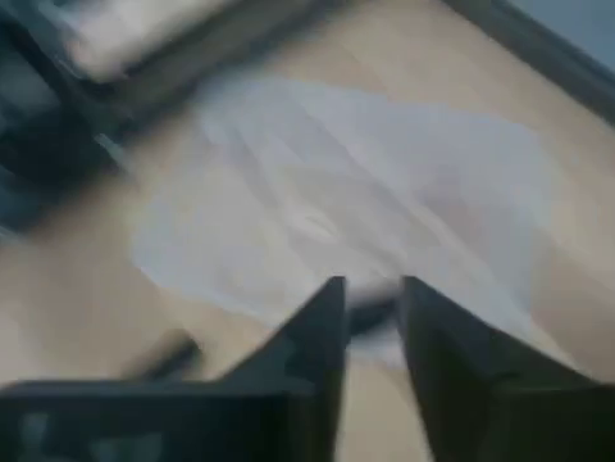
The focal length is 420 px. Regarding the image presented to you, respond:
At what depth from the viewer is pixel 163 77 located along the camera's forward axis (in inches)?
13.70

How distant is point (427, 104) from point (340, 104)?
6.6 cm

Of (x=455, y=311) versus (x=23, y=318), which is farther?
(x=23, y=318)

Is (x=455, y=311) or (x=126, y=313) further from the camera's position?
(x=126, y=313)

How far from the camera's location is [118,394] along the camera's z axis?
1.37 inches

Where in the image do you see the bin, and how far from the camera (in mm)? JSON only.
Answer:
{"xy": [351, 193], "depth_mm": 293}

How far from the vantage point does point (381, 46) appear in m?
0.338

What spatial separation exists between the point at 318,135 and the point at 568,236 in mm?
185

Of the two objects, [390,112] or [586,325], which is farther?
[390,112]

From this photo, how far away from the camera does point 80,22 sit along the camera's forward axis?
38.8cm

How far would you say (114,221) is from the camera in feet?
1.022

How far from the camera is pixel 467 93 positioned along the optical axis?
0.311 metres

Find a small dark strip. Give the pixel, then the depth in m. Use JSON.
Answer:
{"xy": [367, 315], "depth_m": 0.248}

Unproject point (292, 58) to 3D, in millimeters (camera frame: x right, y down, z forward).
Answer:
(-12, -144, 347)

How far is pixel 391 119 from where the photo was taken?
1.020ft

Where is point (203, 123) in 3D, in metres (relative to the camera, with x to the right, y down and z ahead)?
(-0.083, -0.085, 0.334)

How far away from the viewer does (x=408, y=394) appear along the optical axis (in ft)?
0.789

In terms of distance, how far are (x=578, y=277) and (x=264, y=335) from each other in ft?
0.654

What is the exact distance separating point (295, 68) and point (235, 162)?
97mm
